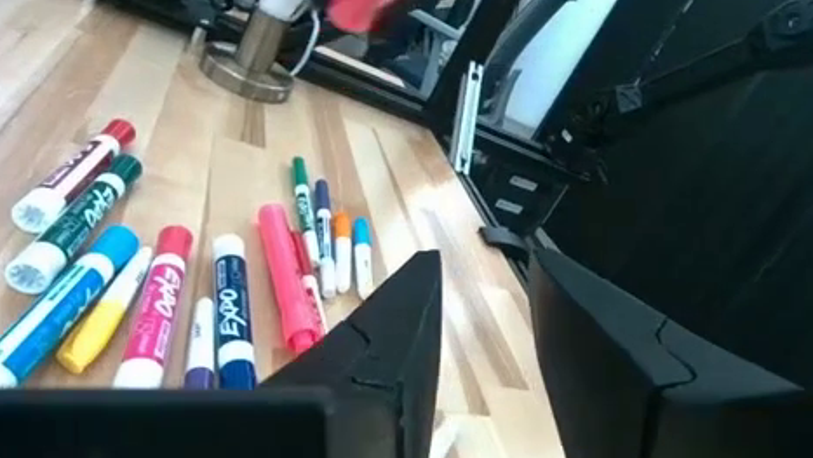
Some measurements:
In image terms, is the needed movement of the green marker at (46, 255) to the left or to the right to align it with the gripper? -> right
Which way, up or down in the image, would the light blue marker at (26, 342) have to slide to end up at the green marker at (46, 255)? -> up
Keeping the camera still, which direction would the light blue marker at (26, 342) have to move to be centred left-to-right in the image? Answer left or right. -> right
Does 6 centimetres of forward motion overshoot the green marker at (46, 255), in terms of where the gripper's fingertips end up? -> no
